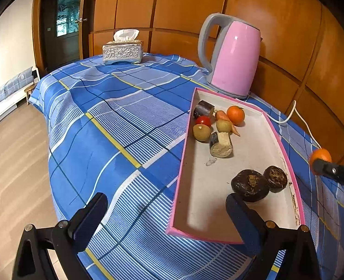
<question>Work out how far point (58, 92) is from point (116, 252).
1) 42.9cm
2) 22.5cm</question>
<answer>1)</answer>
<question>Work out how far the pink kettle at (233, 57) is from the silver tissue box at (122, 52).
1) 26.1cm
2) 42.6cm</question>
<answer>2)</answer>
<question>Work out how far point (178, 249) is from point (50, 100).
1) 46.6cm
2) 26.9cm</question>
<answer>1)</answer>
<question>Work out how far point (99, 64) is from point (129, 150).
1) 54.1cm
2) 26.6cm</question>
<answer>1)</answer>
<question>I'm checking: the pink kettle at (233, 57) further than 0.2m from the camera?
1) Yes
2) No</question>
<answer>1)</answer>
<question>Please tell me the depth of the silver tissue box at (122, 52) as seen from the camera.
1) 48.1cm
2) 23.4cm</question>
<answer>1)</answer>
